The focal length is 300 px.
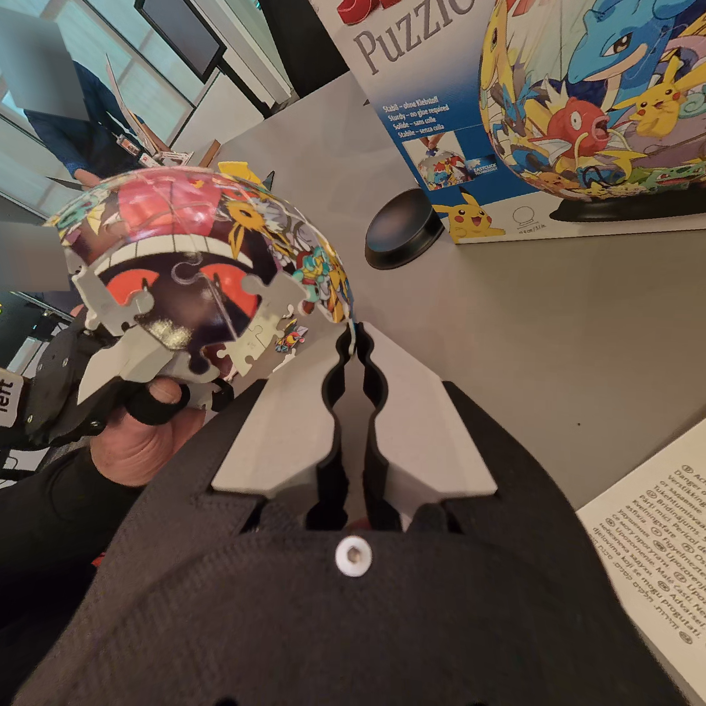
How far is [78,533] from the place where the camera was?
27.3 centimetres

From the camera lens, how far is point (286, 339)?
325 mm

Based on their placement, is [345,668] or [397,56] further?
[397,56]

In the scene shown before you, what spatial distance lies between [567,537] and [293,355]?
0.273m

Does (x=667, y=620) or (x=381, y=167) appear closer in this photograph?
(x=667, y=620)

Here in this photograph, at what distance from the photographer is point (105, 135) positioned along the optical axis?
201.3cm

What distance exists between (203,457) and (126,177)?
0.095 meters

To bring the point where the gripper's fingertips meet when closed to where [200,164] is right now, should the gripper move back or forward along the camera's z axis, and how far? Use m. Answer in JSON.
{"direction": "forward", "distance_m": 1.333}

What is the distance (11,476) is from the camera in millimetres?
2042

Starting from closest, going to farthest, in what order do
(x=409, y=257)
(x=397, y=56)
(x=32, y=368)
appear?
(x=397, y=56) → (x=409, y=257) → (x=32, y=368)

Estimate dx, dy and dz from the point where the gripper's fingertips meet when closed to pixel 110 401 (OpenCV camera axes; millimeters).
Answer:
(-132, 41, 9)

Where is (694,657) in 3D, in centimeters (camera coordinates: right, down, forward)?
(11.1, 9.9, 9.7)

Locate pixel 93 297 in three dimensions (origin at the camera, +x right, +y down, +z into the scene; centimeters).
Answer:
(-8.0, -1.7, 9.1)

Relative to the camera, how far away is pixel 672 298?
0.453 feet

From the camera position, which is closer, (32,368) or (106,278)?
(106,278)

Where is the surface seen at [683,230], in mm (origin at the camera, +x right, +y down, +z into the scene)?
(162, -60, 145)

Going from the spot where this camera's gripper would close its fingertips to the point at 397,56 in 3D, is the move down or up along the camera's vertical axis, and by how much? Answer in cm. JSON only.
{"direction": "up", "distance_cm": 11.7}

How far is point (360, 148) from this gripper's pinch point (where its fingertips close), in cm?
38.7

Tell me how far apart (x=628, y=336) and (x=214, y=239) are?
18.5cm

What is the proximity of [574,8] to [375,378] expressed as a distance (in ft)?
0.447

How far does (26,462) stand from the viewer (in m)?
2.816

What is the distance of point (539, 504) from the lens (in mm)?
61

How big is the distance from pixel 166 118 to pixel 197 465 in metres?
5.421

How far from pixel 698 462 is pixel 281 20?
5.063 feet

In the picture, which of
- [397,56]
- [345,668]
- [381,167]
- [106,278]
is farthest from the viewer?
[381,167]

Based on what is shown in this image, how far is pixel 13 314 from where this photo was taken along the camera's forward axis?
8.928 ft

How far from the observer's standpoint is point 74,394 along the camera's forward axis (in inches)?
6.87
